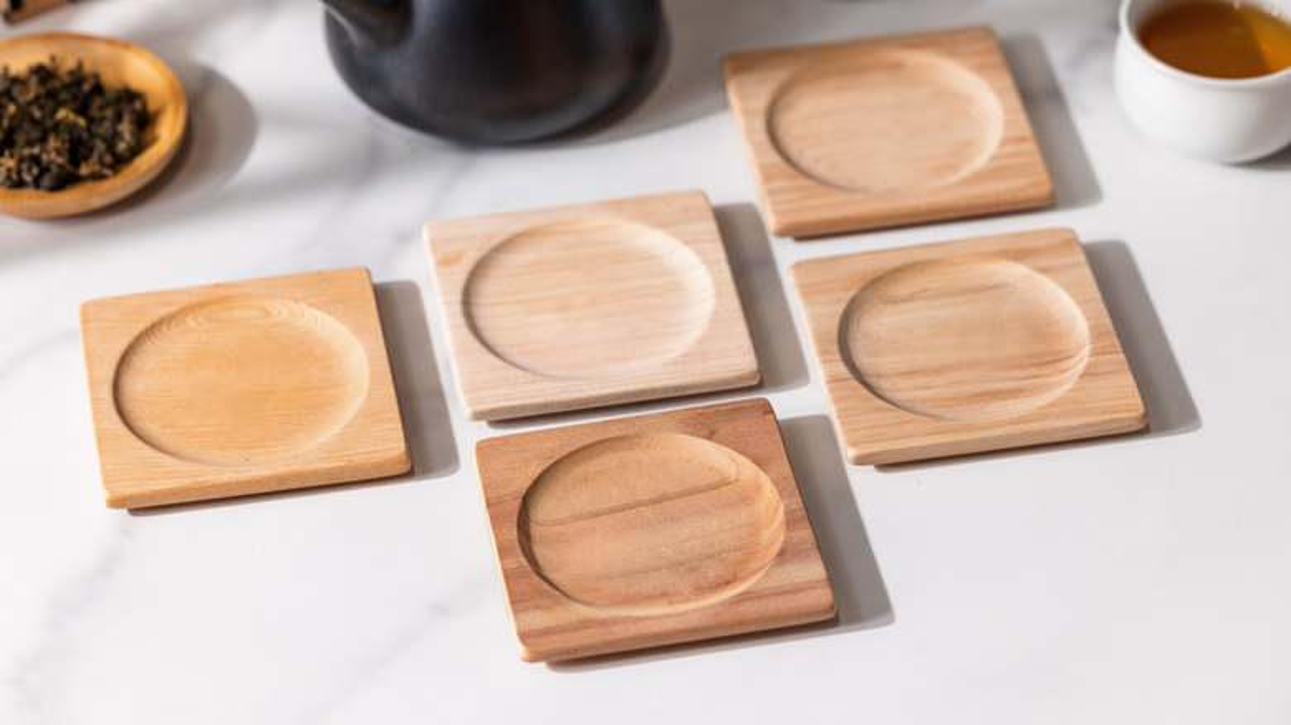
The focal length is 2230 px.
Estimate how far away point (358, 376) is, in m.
0.650
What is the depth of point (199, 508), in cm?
63.0
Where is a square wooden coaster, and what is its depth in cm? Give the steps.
Position in the image: (651, 532)
Opposite edges: (492, 532), (810, 528)
Size in pixels = √((810 − 492)² + (532 − 528)²) = 318 px
Real size ≈ 8.8 cm
Distance from the camera = focal length × real size ÷ size in pixels = 2230 × 8.8 ÷ 318 = 61.7 cm
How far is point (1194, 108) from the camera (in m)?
0.687
